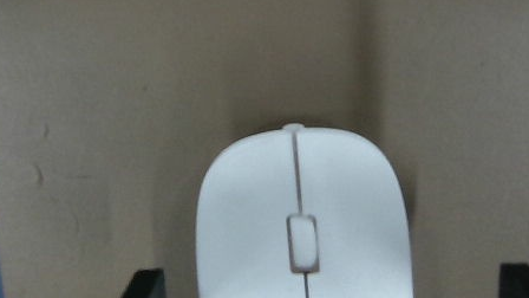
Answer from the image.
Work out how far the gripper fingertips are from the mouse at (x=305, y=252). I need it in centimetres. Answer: about 2.4 cm
